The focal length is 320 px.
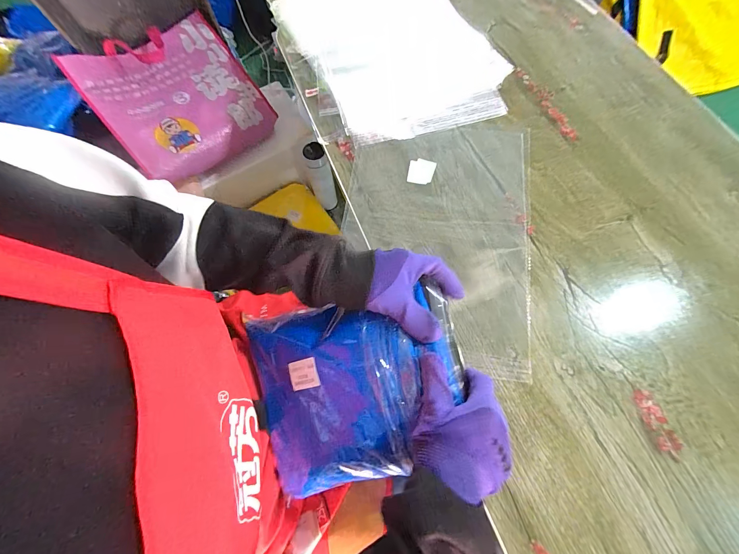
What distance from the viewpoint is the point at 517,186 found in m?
0.47

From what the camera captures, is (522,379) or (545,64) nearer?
(522,379)

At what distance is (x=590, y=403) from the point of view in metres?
0.36

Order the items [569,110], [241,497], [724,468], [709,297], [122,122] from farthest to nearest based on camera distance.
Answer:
[122,122], [569,110], [709,297], [724,468], [241,497]

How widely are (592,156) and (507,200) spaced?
16.1 centimetres

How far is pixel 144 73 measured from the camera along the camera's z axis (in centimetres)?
70.2

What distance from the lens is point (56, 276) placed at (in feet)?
0.58

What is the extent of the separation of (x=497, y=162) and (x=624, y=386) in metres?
0.34

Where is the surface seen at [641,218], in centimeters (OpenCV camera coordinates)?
(38.6, -8.3, 44.7)

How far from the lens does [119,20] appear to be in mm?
720

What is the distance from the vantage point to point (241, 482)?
287mm

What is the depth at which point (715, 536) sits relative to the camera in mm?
314

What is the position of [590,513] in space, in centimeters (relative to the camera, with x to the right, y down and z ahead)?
(22.8, 24.5, 32.6)

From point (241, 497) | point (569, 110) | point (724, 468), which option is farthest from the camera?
point (569, 110)

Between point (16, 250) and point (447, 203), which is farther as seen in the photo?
point (447, 203)

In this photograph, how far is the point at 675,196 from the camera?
17.94 inches

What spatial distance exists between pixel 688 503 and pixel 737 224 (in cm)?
37.4

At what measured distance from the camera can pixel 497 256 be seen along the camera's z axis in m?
0.43

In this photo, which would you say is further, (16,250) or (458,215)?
(458,215)

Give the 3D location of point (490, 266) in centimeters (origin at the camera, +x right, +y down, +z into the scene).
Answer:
(16.1, -1.4, 42.2)

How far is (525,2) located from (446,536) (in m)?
0.88

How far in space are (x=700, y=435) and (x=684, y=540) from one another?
0.11 meters

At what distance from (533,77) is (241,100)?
62.5cm
